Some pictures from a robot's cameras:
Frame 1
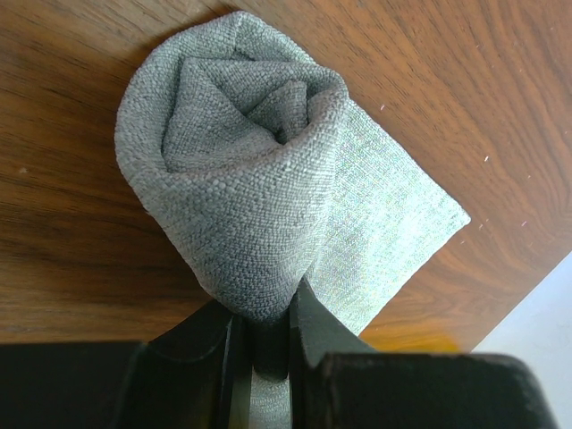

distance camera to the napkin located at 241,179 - 80 millimeters.
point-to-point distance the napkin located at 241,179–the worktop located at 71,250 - 63 millimeters.
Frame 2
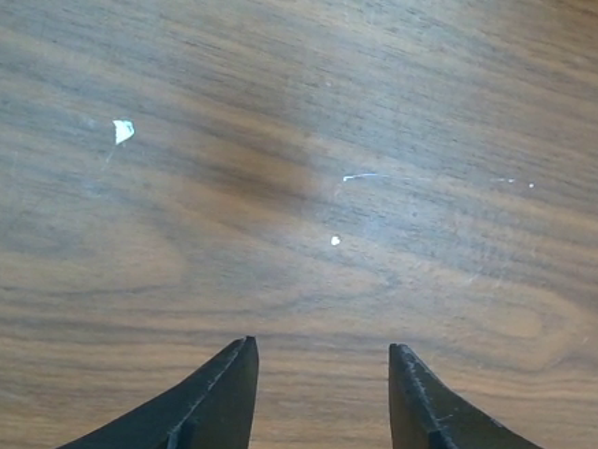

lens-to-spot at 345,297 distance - 226 millimeters.
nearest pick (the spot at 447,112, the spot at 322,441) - The spot at 447,112.
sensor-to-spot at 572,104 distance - 208 millimeters.
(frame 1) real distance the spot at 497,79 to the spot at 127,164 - 173 millimeters.
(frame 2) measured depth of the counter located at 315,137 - 201 millimeters.
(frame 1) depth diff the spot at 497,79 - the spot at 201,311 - 74 millimeters.
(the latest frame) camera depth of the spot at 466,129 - 207 millimeters.
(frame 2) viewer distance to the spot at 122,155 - 196 millimeters.
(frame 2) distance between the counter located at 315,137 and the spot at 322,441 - 146 millimeters.
